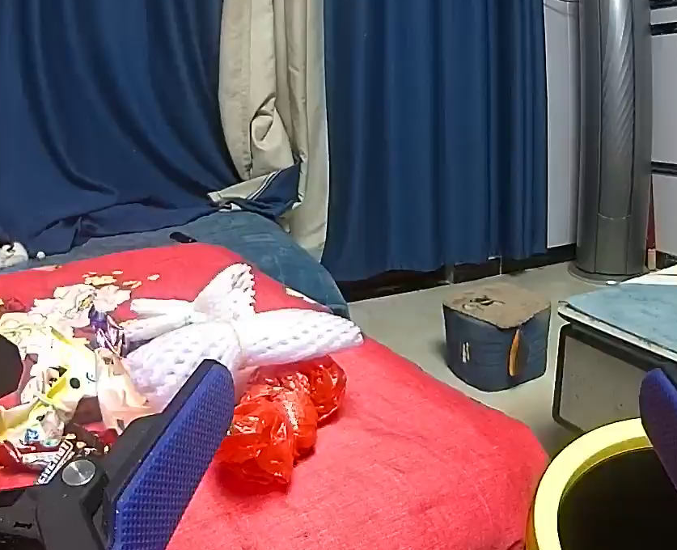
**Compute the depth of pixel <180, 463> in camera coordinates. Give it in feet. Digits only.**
0.3

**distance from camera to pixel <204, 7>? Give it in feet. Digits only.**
5.4

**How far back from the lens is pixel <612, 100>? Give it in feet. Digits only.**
6.5

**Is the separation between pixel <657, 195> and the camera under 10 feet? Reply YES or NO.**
YES

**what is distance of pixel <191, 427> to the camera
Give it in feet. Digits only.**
0.3

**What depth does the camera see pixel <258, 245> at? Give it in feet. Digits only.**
4.2

